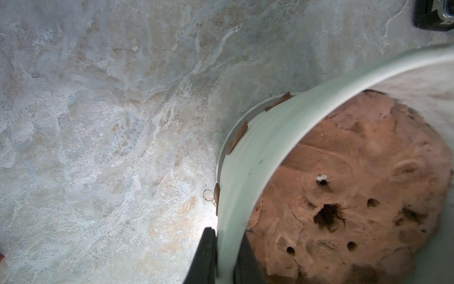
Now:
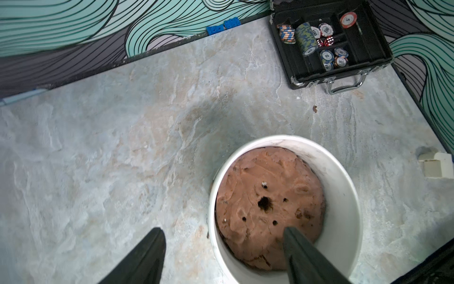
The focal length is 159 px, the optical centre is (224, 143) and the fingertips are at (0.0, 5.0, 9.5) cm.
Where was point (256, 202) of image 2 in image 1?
[310, 218]
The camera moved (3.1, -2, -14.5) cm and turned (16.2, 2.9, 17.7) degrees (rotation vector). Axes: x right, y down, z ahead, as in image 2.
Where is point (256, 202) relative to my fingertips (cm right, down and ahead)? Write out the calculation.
Match in image 1: (310, 218)
Lens distortion: small
Without the rotation = (310, 218) rotated by (-16.2, -2.9, -17.7) degrees = (342, 243)
Disparity in x = 342 - 256 = 86 px
Pixels from centre = 342 - 224 = 118 px
Depth = (focal length × move right - pixels from centre × move ahead) / disparity = (159 × 3.1 - 118 × (-14.5)) / 86 = (492.9 - (-1711)) / 86 = 2203.9 / 86 = 25.6 cm
Right of the camera ≈ 5.1 cm
Down from the camera ≈ 8.9 cm
Offset = (right, down, depth) - fingertips = (5.1, 8.9, 25.6) - (0.0, 5.0, 9.5) = (5.1, 3.9, 16.1) cm
If I closed now, would that point be between the fingertips? no
